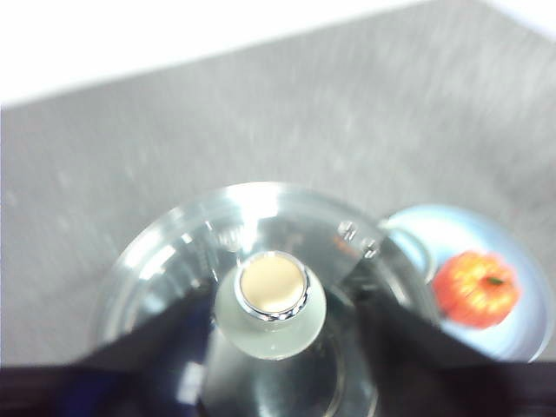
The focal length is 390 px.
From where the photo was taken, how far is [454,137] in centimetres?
63.6

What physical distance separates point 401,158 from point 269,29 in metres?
0.369

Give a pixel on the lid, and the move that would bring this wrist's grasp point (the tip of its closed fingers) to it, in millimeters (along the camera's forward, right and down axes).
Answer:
[175,252], offset (197, -91, 9)

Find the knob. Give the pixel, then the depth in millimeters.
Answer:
(271, 300), 228 millimeters

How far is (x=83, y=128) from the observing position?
23.93 inches

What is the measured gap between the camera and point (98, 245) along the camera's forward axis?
47.7cm

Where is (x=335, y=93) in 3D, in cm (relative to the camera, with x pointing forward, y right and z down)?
(69.6, 9.0, -20.4)

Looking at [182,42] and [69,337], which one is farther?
[182,42]

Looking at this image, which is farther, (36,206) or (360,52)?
(360,52)

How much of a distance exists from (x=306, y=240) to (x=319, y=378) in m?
0.124

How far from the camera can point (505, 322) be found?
1.425ft

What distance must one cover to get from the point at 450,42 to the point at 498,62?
0.342 feet

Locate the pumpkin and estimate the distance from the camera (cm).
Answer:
[475, 289], 40.4 cm

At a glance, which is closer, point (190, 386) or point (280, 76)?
point (190, 386)

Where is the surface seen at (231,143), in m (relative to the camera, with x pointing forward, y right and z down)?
(0.602, -0.081, -0.100)

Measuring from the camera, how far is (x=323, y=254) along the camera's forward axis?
33.8 cm

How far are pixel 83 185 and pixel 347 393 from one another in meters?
0.534

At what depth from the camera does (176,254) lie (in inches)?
13.05

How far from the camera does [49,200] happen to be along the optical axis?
1.698ft

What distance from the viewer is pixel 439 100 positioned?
27.45 inches
